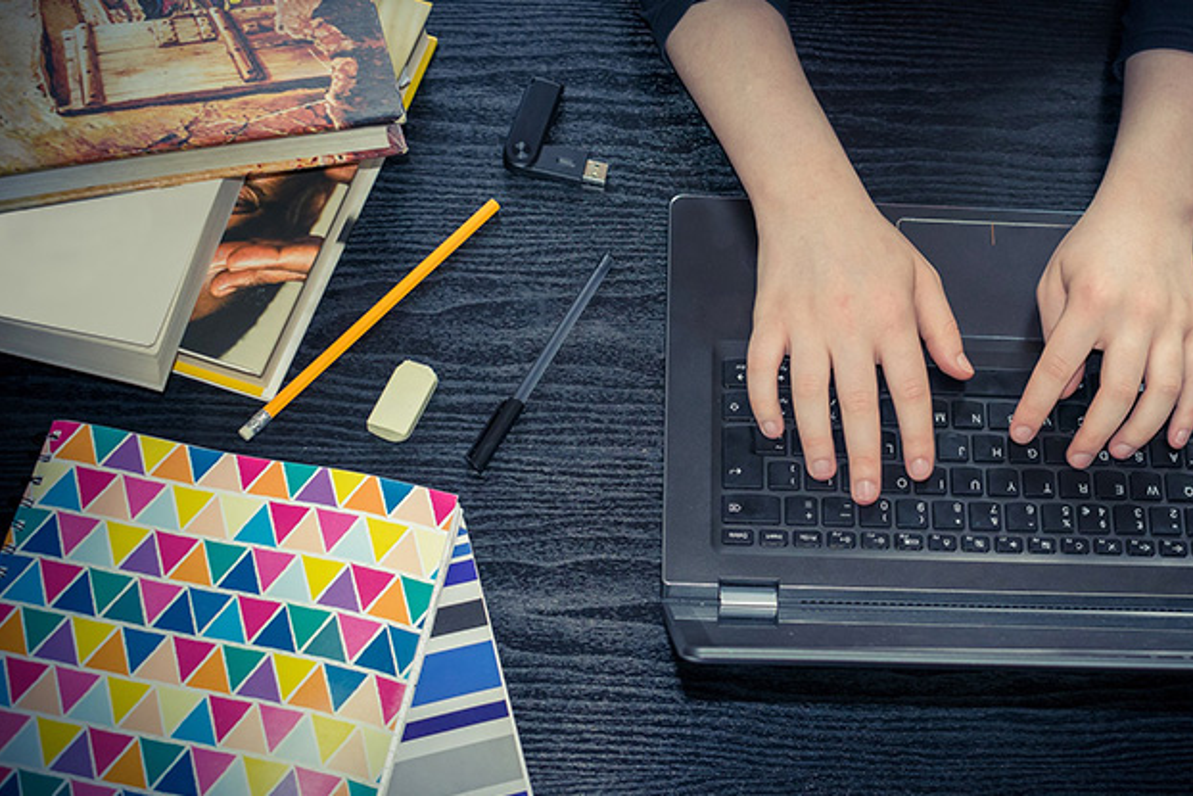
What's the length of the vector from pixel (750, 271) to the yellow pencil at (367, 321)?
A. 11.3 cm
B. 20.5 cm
B
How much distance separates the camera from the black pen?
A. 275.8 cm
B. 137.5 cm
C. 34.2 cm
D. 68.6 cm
D
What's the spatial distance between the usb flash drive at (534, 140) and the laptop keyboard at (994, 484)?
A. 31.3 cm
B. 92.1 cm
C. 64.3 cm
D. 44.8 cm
A
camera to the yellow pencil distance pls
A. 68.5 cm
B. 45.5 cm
A
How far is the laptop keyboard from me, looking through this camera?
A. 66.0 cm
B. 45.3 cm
A
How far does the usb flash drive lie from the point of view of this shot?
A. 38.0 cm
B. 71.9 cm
B
